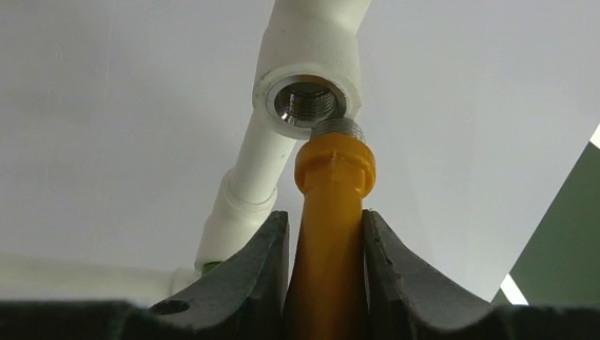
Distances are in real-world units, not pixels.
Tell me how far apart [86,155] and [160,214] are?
0.13 m

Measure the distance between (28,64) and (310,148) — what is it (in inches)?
19.56

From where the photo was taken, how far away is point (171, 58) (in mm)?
541

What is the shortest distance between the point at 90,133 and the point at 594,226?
1520 mm

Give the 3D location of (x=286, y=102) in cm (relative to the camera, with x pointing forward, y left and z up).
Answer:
(16.3, 0.5, 2.4)

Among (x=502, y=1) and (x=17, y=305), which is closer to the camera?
(x=17, y=305)

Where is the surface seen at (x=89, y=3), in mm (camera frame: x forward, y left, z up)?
(500, 225, 178)

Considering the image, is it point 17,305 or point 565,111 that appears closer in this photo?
point 17,305

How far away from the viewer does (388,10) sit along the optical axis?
1.786ft

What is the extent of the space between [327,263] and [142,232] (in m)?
0.60

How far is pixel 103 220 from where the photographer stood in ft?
2.12

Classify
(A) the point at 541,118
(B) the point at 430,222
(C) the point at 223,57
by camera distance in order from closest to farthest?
(C) the point at 223,57 < (A) the point at 541,118 < (B) the point at 430,222

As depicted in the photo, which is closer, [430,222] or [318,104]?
[318,104]

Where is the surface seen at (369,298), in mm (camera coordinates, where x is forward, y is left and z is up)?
(109, -17, -31)

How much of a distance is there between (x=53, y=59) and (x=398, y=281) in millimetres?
549

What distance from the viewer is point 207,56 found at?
546mm

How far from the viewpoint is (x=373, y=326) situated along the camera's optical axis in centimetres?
9.9

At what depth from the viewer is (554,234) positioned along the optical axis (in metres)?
1.44

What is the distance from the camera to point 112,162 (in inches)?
23.71

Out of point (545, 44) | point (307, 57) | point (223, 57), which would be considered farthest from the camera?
point (545, 44)

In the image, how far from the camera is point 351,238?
126 mm

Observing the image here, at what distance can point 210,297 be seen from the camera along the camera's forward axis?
0.262ft

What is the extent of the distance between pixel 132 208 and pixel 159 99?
16.9cm
